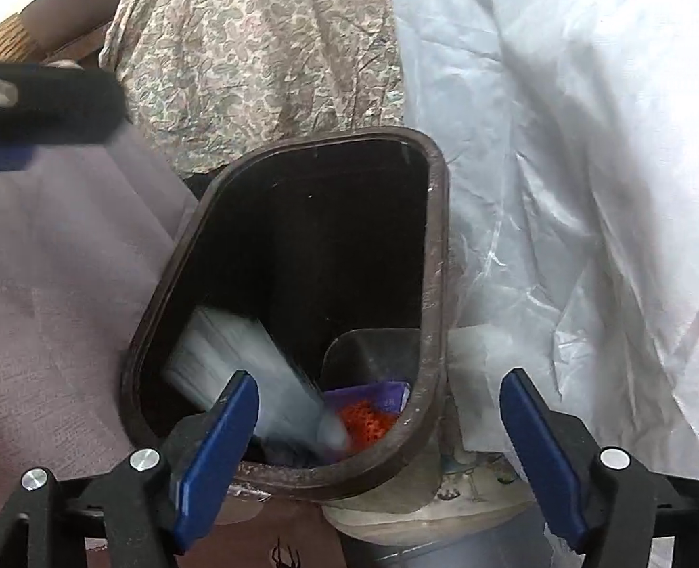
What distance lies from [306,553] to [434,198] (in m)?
0.460

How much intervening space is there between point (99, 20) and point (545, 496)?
856mm

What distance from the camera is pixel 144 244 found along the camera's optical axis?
28.8 centimetres

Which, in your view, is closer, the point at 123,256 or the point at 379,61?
the point at 123,256

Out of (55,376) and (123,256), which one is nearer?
(55,376)

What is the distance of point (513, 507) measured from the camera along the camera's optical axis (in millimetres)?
404

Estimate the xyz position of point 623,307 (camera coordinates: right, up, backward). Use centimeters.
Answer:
(16.5, -1.6, -21.3)

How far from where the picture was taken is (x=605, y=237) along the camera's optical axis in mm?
218

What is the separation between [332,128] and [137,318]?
2.102 feet

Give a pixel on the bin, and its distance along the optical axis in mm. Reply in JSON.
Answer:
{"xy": [432, 263], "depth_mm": 239}

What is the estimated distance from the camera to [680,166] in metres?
0.127

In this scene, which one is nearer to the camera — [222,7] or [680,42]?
[680,42]

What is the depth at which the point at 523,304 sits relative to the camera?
0.474m

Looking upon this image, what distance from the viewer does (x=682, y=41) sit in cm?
10.6

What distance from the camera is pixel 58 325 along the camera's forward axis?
19.1 cm

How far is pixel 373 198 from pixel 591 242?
204mm

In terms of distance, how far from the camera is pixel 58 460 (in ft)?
0.446

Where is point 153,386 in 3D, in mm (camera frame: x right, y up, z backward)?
(-136, -71, -258)
